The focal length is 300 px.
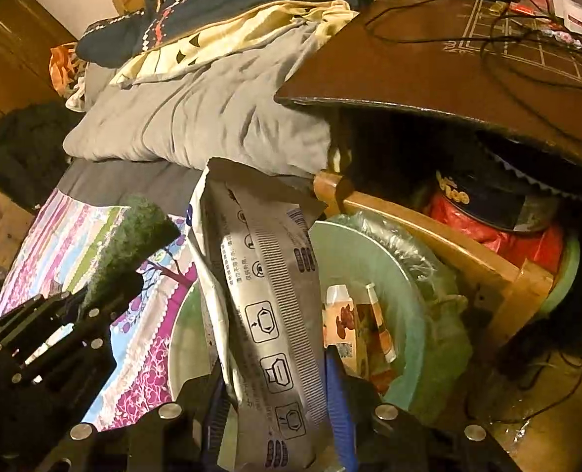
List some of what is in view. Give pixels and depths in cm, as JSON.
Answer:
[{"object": "wooden chair", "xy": [467, 256], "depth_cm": 22.9}, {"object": "bin", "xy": [407, 296], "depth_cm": 22.8}, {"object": "crumpled white plastic package", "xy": [264, 315], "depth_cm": 10.4}]

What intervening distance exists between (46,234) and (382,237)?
3.895ft

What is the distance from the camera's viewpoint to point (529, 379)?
1.527ft

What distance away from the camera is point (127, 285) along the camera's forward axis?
0.565 feet

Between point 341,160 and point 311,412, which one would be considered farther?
point 341,160

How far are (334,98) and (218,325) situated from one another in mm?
290

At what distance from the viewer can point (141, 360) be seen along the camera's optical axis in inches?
14.15

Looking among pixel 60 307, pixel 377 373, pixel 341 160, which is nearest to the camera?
pixel 60 307

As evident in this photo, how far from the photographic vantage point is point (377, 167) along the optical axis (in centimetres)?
43.7

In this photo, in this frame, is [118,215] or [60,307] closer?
[60,307]

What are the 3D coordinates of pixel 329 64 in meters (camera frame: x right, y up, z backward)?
(0.052, 0.231, -0.357)

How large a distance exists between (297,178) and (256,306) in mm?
341

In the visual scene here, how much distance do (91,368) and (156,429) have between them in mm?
81

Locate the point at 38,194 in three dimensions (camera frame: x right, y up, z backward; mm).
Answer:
(-1560, 326, -1404)

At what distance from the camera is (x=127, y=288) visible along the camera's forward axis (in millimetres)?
173

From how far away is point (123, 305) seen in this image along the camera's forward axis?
16.4cm

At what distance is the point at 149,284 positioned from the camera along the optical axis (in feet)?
1.415

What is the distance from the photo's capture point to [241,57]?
0.559 meters
